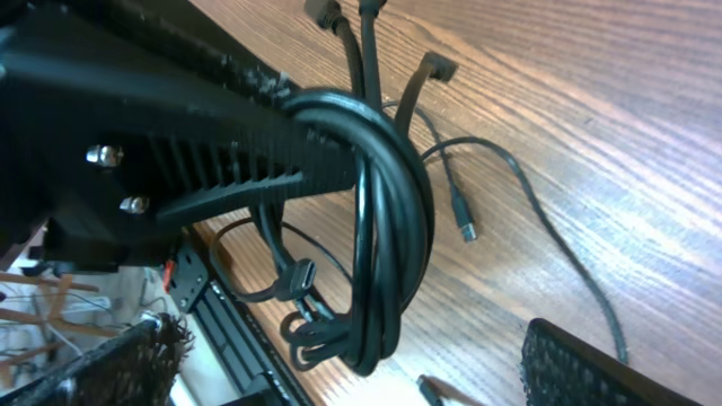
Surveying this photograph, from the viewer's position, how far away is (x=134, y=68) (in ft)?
0.250

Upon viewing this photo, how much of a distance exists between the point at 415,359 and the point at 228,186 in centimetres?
26.2

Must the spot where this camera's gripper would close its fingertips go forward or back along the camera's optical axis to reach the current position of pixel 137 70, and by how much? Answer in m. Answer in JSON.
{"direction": "back", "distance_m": 0.019}

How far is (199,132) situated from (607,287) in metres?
0.278

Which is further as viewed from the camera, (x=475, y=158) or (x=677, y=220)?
(x=475, y=158)

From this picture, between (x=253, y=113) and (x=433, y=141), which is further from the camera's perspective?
(x=433, y=141)

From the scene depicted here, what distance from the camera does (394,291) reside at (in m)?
0.092

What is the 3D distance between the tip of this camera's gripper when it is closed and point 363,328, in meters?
0.002

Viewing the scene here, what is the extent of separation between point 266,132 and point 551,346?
8.2 centimetres

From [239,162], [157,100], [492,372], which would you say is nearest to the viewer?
[157,100]

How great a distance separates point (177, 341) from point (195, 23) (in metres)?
0.079

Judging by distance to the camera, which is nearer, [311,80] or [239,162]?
[239,162]

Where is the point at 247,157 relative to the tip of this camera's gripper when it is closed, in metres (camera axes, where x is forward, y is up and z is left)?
(0.008, 0.047, 0.031)

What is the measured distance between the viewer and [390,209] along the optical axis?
0.088m

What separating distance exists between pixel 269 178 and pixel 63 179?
49mm

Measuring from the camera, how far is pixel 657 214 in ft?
0.803

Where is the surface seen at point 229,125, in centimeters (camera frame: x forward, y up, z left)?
(8.5, 1.7, 3.0)

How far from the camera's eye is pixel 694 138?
0.242 m

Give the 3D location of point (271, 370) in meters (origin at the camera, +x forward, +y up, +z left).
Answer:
(0.370, -0.172, 0.088)

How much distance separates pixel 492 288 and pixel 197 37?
0.271 metres

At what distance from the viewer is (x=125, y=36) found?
88mm

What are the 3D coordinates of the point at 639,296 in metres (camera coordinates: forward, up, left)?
(0.242, -0.063, -0.187)

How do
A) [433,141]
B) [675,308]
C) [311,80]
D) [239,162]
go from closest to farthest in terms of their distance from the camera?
[239,162]
[675,308]
[433,141]
[311,80]

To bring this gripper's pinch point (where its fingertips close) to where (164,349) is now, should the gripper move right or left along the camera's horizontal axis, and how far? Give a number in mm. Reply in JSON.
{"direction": "left", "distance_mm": 43}

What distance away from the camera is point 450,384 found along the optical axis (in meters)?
0.292

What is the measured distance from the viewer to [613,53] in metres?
0.277

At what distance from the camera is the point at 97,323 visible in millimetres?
1629
